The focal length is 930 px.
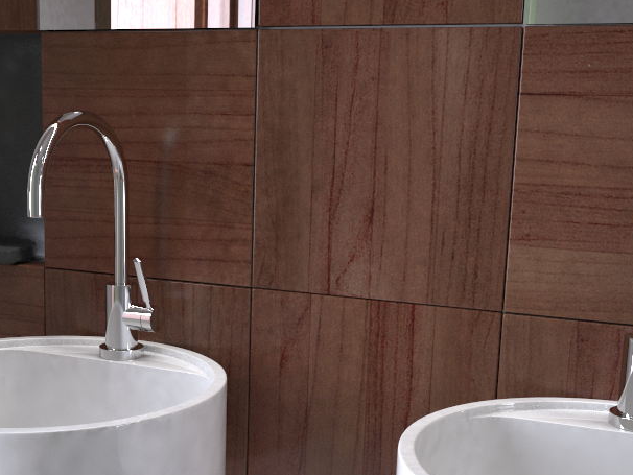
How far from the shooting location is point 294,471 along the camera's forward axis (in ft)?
3.85

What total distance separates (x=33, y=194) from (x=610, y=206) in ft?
2.04

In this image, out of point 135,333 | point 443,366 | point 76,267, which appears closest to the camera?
point 443,366

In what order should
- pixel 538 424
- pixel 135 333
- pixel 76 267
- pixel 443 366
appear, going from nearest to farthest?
pixel 538 424 → pixel 443 366 → pixel 135 333 → pixel 76 267

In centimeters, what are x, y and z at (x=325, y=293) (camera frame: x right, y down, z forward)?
(1, 7, 114)

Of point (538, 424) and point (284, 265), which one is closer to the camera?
point (538, 424)

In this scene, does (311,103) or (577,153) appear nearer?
(577,153)

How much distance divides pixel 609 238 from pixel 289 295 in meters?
0.38

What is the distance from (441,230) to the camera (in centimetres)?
108

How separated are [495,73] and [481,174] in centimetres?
11

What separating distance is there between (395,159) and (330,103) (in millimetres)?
103

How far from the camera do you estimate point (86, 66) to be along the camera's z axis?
1.22 m

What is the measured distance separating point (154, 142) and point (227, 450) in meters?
0.41

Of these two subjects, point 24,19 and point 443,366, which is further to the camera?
point 24,19

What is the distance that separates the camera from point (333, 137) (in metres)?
1.11

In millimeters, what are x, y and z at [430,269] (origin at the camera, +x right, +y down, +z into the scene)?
(134, 38, 1087)

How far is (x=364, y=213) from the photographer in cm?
111

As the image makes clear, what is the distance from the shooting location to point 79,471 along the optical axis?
86 centimetres

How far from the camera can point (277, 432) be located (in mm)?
1176

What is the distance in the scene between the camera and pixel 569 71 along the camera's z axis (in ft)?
3.32

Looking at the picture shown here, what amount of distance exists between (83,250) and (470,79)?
22.2 inches

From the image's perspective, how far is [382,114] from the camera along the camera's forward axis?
109 cm

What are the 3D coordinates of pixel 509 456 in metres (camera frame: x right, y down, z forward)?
(0.21, 0.24, 0.99)
